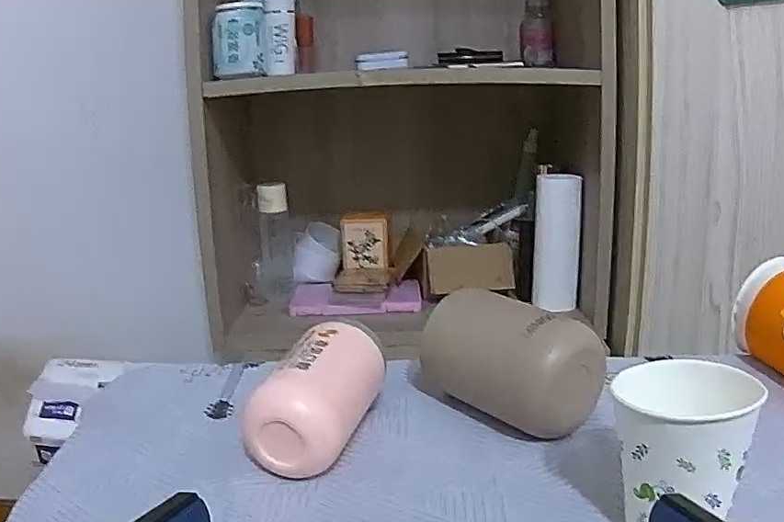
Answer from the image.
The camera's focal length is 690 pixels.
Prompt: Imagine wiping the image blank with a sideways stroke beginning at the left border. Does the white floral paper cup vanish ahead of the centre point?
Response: No.

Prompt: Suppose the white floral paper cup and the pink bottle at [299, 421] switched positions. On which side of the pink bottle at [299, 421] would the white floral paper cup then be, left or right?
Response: Left.

